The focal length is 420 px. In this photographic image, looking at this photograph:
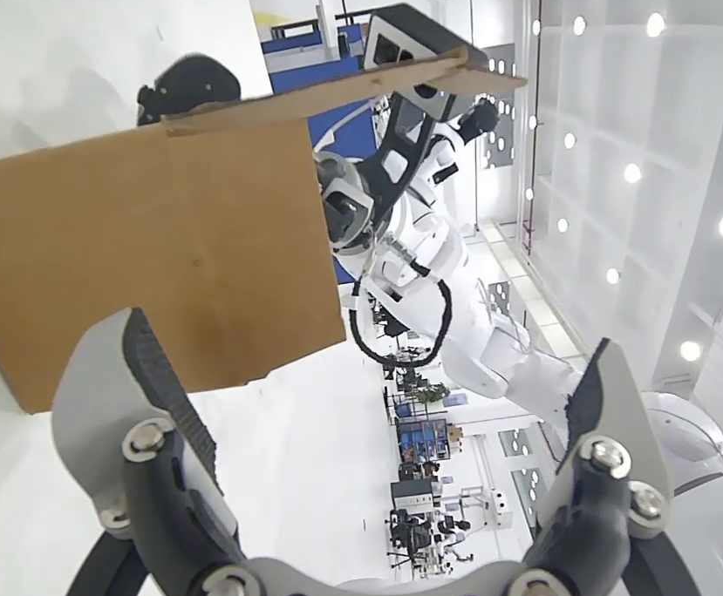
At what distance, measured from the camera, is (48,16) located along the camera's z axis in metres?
0.187

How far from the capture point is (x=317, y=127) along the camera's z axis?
3.507ft

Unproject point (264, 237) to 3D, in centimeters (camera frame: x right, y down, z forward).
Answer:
(-3.4, -2.1, 15.1)

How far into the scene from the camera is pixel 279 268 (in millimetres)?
156

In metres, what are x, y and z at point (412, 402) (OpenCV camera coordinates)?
(0.913, 1.862, 7.277)

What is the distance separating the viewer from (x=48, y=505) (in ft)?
0.479

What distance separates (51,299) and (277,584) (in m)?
0.127

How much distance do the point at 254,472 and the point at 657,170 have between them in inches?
302.96

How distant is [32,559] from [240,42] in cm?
48.8

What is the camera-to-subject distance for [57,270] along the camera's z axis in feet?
0.448

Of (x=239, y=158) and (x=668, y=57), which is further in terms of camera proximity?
(x=668, y=57)

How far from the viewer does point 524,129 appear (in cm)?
756.5

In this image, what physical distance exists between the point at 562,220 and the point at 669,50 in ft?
9.643

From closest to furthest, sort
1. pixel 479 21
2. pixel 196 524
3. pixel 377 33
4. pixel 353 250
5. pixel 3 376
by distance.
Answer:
1. pixel 196 524
2. pixel 3 376
3. pixel 377 33
4. pixel 353 250
5. pixel 479 21

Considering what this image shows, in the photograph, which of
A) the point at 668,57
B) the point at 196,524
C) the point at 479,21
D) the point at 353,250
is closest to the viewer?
the point at 196,524

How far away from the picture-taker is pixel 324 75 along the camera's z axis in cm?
101.4

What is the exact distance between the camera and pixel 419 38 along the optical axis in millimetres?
226

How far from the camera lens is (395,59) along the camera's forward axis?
0.239m

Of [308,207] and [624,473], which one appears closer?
[624,473]

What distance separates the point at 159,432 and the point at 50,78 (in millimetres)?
189

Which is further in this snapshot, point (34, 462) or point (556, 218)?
point (556, 218)

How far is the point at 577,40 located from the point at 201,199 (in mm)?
8254

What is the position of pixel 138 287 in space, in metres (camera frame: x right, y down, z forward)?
(-0.076, -0.003, 0.145)
